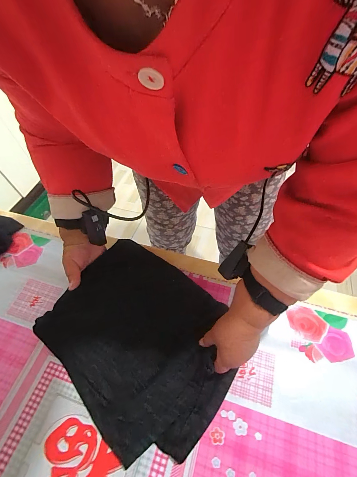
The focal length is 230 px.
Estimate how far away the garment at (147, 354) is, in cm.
43.4
